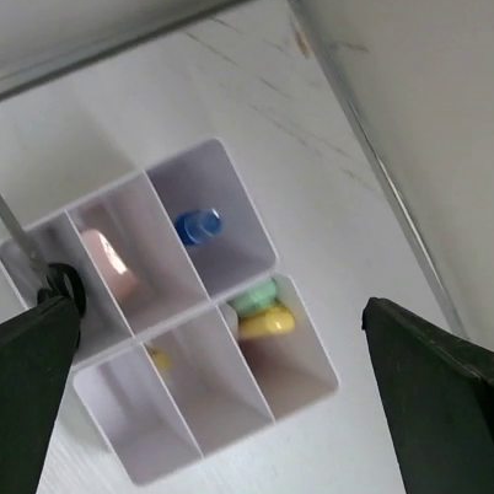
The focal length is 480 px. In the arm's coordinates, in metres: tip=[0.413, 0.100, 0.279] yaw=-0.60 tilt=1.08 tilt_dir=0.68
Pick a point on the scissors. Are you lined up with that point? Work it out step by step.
Scissors: at (59, 278)
Spot straight below the gripper: (79, 310)
Gap right in the picture ≈ -0.022 m
Gap up in the picture ≈ 0.023 m
Picture right, in the arm's axes = (cos(yaw), sin(yaw)) = (cos(-0.60), sin(-0.60)) = (0.825, -0.565)
Picture up, in the arm's axes = (-sin(yaw), cos(yaw)) = (0.565, 0.825)
Move = gap right · picture right + gap up · picture up = -0.022 · (0.825, -0.565) + 0.023 · (0.565, 0.825) = (-0.005, 0.031) m
Target = tip + move = (0.413, 0.100) + (-0.005, 0.031) = (0.408, 0.131) m
Distance to move = √((-0.005)² + 0.031²) = 0.031 m
Lined up (within 0.02 m)? 0.031 ≥ 0.02, so no
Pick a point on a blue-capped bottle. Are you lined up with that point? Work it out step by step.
Blue-capped bottle: at (199, 226)
Spot straight below the gripper: (79, 310)
Gap right in the picture ≈ 0.051 m
Gap up in the picture ≈ 0.052 m
Picture right, in the arm's axes = (cos(yaw), sin(yaw)) = (cos(-0.60), sin(-0.60)) = (0.825, -0.565)
Picture up, in the arm's axes = (-sin(yaw), cos(yaw)) = (0.565, 0.825)
Move = gap right · picture right + gap up · picture up = 0.051 · (0.825, -0.565) + 0.052 · (0.565, 0.825) = (0.071, 0.014) m
Target = tip + move = (0.413, 0.100) + (0.071, 0.014) = (0.484, 0.114) m
Distance to move = √(0.071² + 0.014²) = 0.072 m
Lined up (within 0.02 m)? 0.072 ≥ 0.02, so no
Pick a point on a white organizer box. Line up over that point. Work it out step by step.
White organizer box: at (144, 411)
Spot straight below the gripper: (79, 310)
Gap right in the picture ≈ 0.052 m
Gap up in the picture ≈ -0.082 m
Picture right, in the arm's axes = (cos(yaw), sin(yaw)) = (cos(-0.60), sin(-0.60)) = (0.825, -0.565)
Picture up, in the arm's axes = (-sin(yaw), cos(yaw)) = (0.565, 0.825)
Move = gap right · picture right + gap up · picture up = 0.052 · (0.825, -0.565) + (-0.082) · (0.565, 0.825) = (-0.003, -0.097) m
Target = tip + move = (0.413, 0.100) + (-0.003, -0.097) = (0.410, 0.003) m
Distance to move = √((-0.003)² + (-0.097)²) = 0.097 m
Lined up before moving (within 0.02 m)? 0.097 ≥ 0.02, so no
